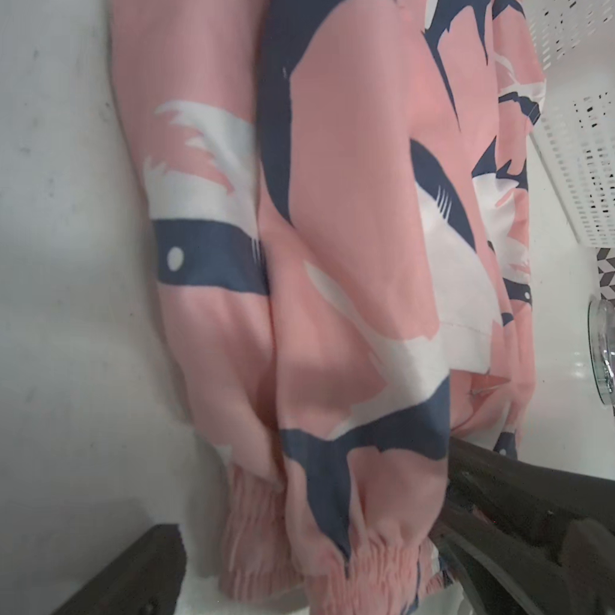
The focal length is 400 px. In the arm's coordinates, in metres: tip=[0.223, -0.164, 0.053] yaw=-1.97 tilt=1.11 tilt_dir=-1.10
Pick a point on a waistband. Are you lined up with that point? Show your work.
Waistband: at (262, 549)
Going straight down, the gripper lands at: (321, 519)
Error right in the image ~ -0.001 m
Error up in the image ~ -0.009 m
Image right, in the arm's axes = (cos(yaw), sin(yaw)) = (cos(-1.97), sin(-1.97)) = (-0.389, -0.921)
Image up, in the arm's axes = (-sin(yaw), cos(yaw)) = (0.921, -0.389)
Move = error right * image right + error up * image up = -0.001 * (-0.389, -0.921) + (-0.009) * (0.921, -0.389) = (-0.008, 0.004) m
New position = tip + move = (0.223, -0.164) + (-0.008, 0.004) = (0.215, -0.160) m
Length of the move = sqrt((-0.008)**2 + 0.004**2) = 0.009 m
Lined up (within 0.02 m)? 0.009 < 0.02, so yes
